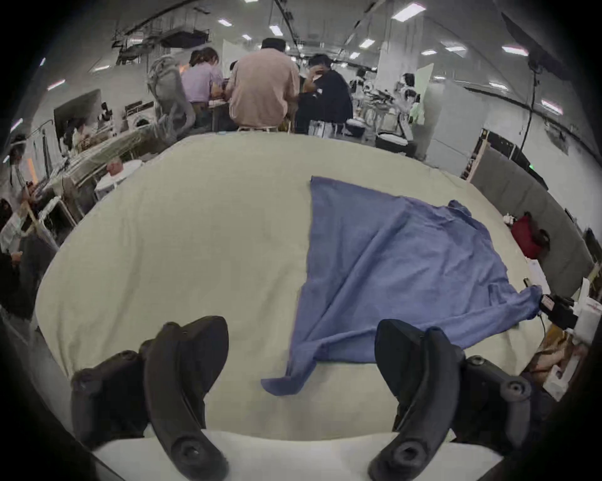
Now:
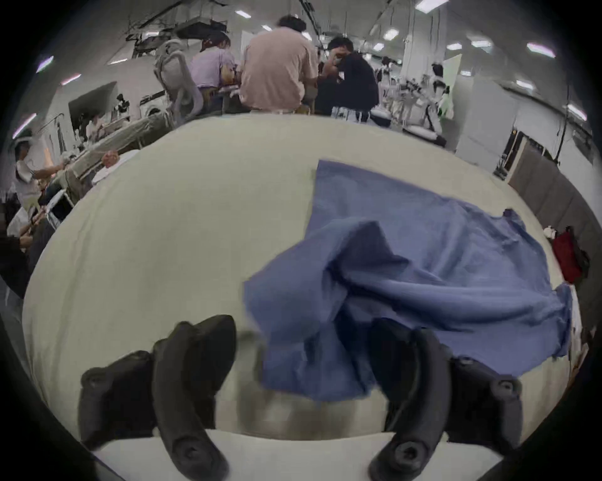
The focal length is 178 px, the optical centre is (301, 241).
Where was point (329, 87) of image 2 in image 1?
[307, 102]
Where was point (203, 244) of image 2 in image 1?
[256, 220]
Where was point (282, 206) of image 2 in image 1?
[295, 201]
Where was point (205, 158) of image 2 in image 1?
[228, 170]
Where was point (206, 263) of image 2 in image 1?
[262, 228]
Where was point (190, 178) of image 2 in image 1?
[225, 185]
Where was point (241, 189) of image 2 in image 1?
[267, 192]
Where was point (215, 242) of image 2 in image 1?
[264, 219]
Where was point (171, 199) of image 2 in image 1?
[218, 197]
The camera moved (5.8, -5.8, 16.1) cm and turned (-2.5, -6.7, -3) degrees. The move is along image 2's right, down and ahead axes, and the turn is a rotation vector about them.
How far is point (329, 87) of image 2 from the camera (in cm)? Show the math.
In image 1: (307, 102)
Lens distortion: too large to triangulate
Depth by eye ≈ 121.3 cm
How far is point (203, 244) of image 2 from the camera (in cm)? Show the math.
In image 1: (256, 220)
Lens distortion: too large to triangulate
Depth by eye ≈ 16.2 cm
